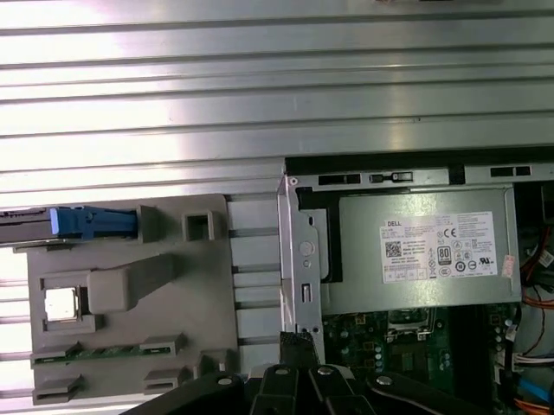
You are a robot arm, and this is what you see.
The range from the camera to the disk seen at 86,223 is 24.3cm.
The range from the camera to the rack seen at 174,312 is 36.8cm.
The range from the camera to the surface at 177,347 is 35.1cm.
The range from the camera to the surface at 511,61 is 39.4cm.
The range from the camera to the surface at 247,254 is 37.8cm.
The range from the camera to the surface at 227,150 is 38.2cm.
